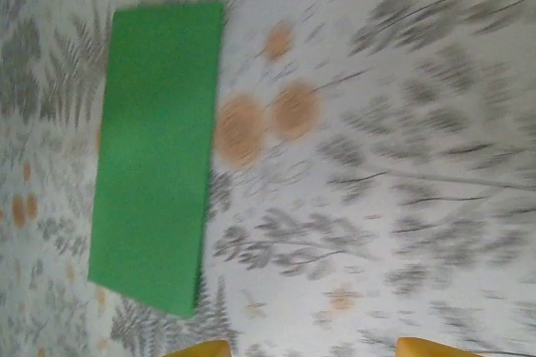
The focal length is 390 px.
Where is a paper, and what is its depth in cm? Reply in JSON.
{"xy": [157, 151], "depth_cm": 25.7}
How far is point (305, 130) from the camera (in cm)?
19.6
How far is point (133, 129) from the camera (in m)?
0.267
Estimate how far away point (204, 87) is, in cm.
23.4
